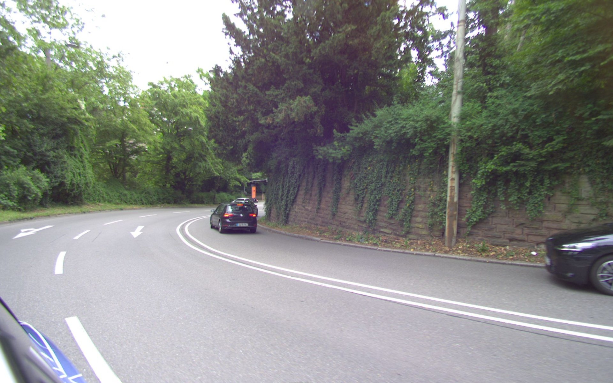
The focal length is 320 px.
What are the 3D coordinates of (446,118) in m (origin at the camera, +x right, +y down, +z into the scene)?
(4.16, -2.02, 9.17)

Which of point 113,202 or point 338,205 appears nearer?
point 338,205

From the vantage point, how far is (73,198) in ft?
79.7

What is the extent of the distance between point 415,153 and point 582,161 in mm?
3972

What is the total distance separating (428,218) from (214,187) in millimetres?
47908

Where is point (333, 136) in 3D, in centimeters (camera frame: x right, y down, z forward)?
(142, -231, 1409)

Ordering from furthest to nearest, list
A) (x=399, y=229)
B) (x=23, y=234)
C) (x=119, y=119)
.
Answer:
(x=119, y=119), (x=23, y=234), (x=399, y=229)

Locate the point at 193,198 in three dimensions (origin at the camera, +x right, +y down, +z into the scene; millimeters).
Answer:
(-14890, 1062, 43914)

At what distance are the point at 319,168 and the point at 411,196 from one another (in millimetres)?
4991

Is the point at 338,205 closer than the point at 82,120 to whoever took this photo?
Yes

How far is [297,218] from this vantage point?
15.5 m

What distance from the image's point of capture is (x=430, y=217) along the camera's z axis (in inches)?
385

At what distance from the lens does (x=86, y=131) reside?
2316 centimetres

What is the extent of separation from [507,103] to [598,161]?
7.68 ft

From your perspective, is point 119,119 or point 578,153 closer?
point 578,153

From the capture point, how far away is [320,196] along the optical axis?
13806mm

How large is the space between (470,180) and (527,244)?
208 cm

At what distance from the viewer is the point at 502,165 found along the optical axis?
8.06m

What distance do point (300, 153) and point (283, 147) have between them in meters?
3.31

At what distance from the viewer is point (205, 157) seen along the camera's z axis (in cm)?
3885

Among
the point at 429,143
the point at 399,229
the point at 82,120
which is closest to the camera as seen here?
the point at 429,143

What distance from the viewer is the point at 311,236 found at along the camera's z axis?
13.1 m

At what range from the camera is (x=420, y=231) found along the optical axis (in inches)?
395
